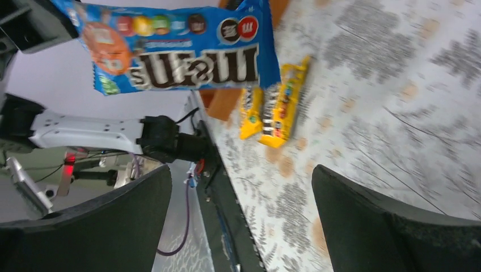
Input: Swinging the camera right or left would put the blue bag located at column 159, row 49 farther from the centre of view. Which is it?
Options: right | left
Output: right
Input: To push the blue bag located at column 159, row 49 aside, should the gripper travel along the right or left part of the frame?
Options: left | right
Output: left
